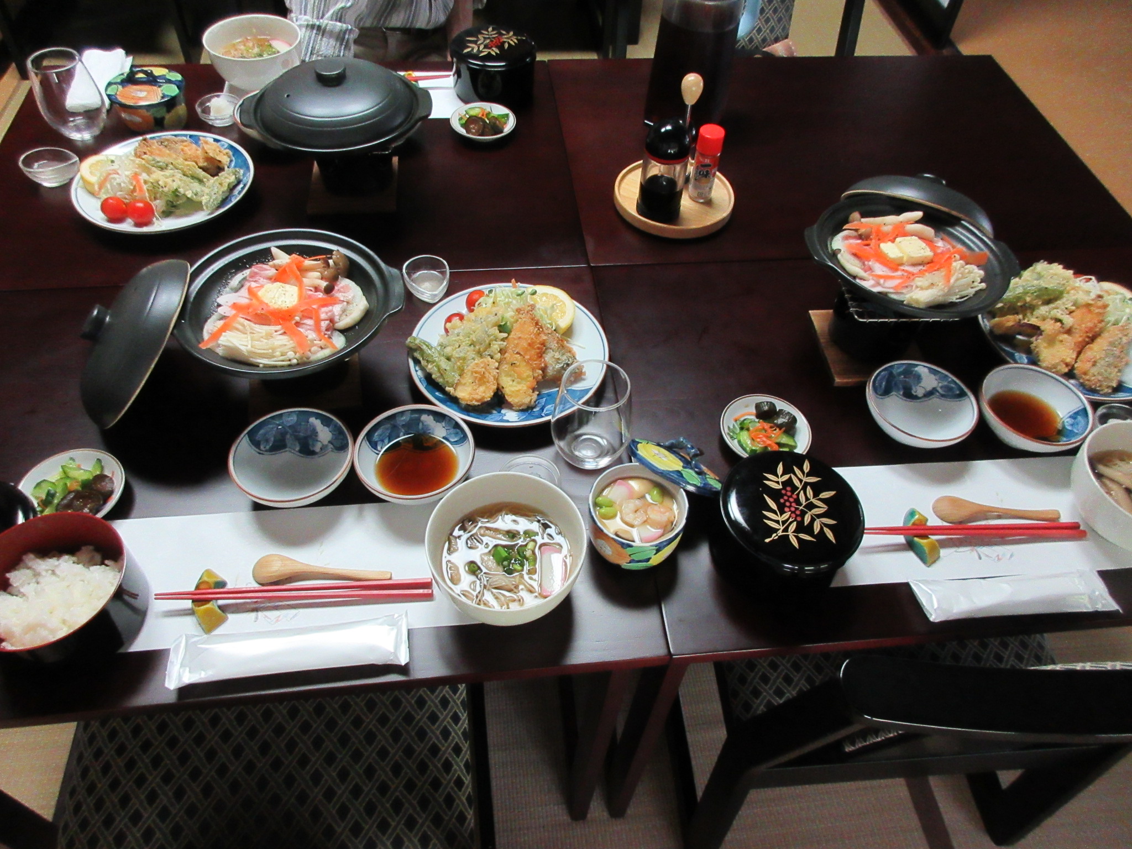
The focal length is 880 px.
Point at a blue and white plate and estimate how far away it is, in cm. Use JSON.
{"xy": [499, 411], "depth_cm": 83.0}
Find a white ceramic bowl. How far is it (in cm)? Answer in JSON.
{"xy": [496, 495], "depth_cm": 73.5}
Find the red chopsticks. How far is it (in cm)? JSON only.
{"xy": [314, 591], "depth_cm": 70.6}
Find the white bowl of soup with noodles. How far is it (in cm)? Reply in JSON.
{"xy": [506, 547], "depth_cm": 72.1}
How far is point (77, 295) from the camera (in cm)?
93.1
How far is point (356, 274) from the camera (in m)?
0.873
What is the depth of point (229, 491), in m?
0.783
